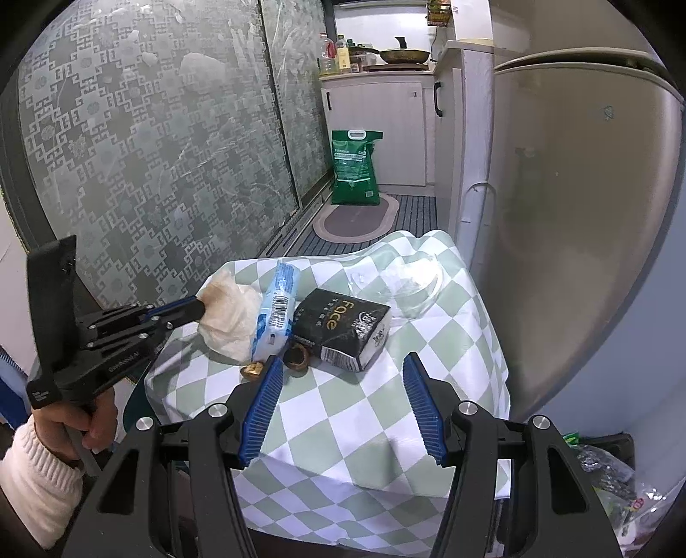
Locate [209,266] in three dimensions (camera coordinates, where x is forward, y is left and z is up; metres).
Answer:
(0.661, 0.370, 0.065)

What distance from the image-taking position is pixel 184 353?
0.681 feet

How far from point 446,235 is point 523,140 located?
0.570 ft

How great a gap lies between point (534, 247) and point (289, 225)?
965mm

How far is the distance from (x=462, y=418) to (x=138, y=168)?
63.7 cm

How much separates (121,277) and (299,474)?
0.52 meters

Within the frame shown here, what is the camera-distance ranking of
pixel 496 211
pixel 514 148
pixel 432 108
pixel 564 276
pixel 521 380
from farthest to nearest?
pixel 432 108
pixel 496 211
pixel 514 148
pixel 521 380
pixel 564 276

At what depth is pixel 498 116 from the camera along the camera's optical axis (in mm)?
315

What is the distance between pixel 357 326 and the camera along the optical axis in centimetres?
18.6

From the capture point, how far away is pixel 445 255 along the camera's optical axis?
0.828 feet

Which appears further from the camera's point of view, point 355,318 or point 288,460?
point 355,318

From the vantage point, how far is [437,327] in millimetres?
195

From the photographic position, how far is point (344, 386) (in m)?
0.18

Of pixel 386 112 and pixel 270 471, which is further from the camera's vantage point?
pixel 386 112

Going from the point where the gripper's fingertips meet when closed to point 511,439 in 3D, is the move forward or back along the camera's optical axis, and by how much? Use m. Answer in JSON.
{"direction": "back", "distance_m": 0.069}

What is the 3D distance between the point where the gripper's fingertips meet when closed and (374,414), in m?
0.05

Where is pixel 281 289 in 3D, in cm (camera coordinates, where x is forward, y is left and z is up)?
(19.1, 4.5, 0.0)

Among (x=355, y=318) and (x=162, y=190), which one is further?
(x=162, y=190)

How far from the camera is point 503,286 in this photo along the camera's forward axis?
370 mm

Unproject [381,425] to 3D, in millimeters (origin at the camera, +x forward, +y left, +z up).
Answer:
(145, -24, -83)

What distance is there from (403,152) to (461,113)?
94.4 cm

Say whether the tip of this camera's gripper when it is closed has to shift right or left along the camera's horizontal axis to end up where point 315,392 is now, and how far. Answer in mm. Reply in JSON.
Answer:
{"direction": "left", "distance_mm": 20}

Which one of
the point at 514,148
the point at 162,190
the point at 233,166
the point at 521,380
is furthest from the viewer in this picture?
the point at 233,166

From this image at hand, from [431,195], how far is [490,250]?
1.04 metres

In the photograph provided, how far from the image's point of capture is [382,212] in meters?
1.29

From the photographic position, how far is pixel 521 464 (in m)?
0.05

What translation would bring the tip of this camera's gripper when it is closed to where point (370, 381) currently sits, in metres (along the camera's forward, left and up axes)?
(0.048, -0.019, -0.029)
